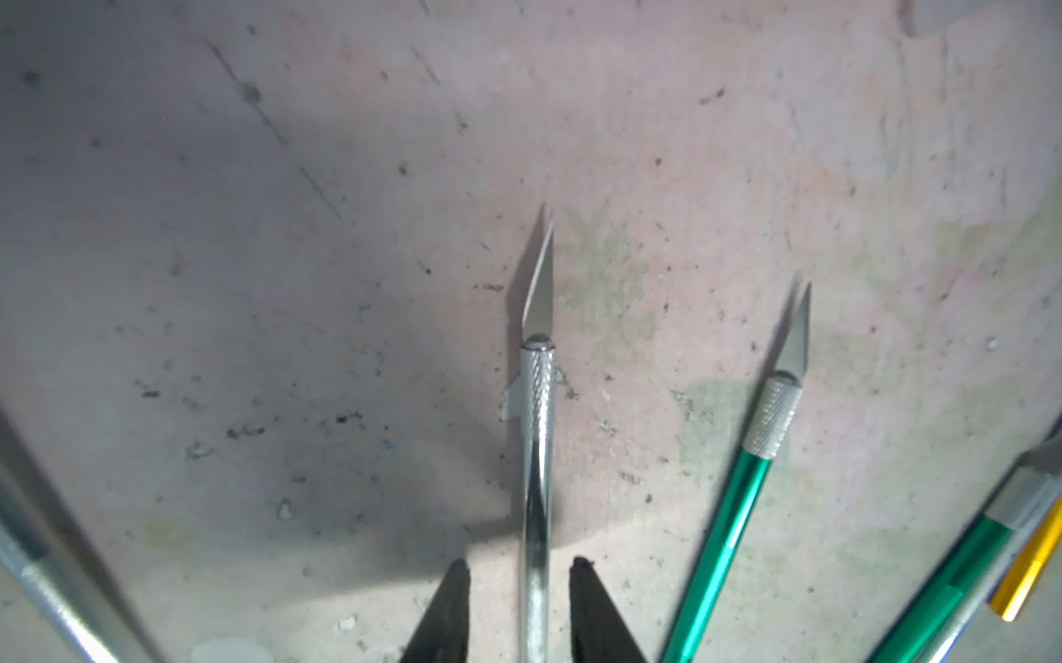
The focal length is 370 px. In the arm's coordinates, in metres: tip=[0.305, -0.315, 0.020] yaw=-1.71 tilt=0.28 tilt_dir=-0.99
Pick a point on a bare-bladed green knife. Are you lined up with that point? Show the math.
Bare-bladed green knife: at (742, 504)
Where the gripper would land: (518, 556)
Offset right in the picture ≈ 0.061 m
Offset up in the picture ≈ 0.009 m
Picture right, in the arm's axes = (cos(yaw), sin(yaw)) = (cos(-1.71), sin(-1.71)) = (-0.139, -0.990)
Picture up, in the arm's axes = (-sin(yaw), cos(yaw)) = (0.990, -0.139)
Move = offset right × picture right + offset up × picture up = 0.061 × (-0.139, -0.990) + 0.009 × (0.990, -0.139) = (0.000, -0.062) m
New position = tip + move = (0.305, -0.315) + (0.000, -0.062) = (0.305, -0.377) m
Distance to move = √(0.000² + (-0.062)²) = 0.062 m
Lined up (within 0.02 m)? 0.062 ≥ 0.02, so no
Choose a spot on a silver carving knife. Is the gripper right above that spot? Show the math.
Silver carving knife: at (537, 459)
Where the gripper would land: (518, 556)
Offset right in the picture ≈ 0.004 m
Offset up in the picture ≈ 0.027 m
Picture right, in the arm's axes = (cos(yaw), sin(yaw)) = (cos(-1.71), sin(-1.71)) = (-0.139, -0.990)
Picture up, in the arm's axes = (-sin(yaw), cos(yaw)) = (0.990, -0.139)
Move = offset right × picture right + offset up × picture up = 0.004 × (-0.139, -0.990) + 0.027 × (0.990, -0.139) = (0.026, -0.008) m
New position = tip + move = (0.305, -0.315) + (0.026, -0.008) = (0.331, -0.323) m
Distance to move = √(0.026² + (-0.008)²) = 0.027 m
Lined up (within 0.02 m)? 0.027 ≥ 0.02, so no
